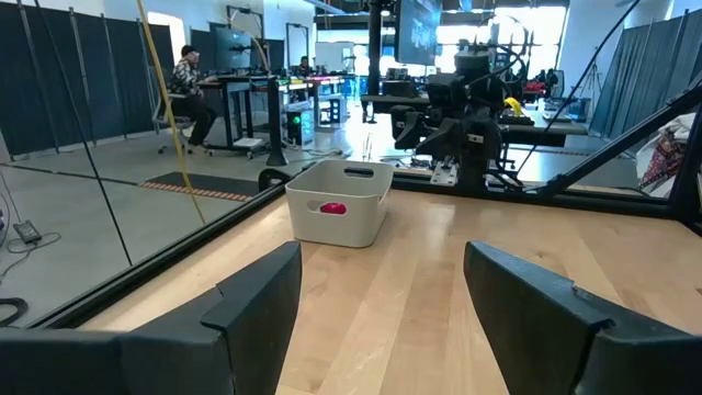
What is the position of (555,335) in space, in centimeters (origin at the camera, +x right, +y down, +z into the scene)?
(3.9, 2.6, 6.9)

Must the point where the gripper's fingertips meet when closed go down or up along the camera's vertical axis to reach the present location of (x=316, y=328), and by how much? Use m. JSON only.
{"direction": "down", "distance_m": 0.109}

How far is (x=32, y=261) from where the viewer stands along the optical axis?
7.366 feet

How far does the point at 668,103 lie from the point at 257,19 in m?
4.925

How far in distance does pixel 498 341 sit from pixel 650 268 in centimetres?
51.3

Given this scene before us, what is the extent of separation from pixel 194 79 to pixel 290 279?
468.9cm

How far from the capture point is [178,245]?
0.485 metres

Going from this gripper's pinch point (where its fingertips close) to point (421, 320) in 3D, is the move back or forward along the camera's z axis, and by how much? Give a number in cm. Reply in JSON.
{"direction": "forward", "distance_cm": 25.9}

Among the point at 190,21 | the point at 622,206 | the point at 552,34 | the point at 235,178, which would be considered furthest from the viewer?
the point at 190,21

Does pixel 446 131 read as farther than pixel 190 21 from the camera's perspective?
No

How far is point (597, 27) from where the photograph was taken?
4.038 meters

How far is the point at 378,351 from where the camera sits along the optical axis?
0.327 metres

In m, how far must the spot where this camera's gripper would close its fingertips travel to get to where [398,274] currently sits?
0.352

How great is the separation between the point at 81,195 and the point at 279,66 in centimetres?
277.4

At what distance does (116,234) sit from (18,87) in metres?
2.685

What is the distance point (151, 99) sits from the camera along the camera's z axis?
5.169 metres

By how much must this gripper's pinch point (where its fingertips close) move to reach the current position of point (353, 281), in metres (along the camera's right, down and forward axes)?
(-0.010, 0.079, 0.327)

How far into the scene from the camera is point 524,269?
0.084 meters

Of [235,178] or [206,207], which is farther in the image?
[235,178]

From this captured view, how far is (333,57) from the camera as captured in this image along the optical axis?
4.905 metres

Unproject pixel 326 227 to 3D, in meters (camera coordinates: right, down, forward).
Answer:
(-0.040, 0.038, 0.519)

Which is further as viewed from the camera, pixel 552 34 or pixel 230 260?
pixel 552 34

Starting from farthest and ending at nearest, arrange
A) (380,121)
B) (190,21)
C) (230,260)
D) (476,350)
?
(190,21)
(380,121)
(230,260)
(476,350)

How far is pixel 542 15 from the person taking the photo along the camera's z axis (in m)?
4.104

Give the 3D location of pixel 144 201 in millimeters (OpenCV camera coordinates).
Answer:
(-1933, 0, 3254)

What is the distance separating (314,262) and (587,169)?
553mm

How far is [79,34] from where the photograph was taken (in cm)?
425.3
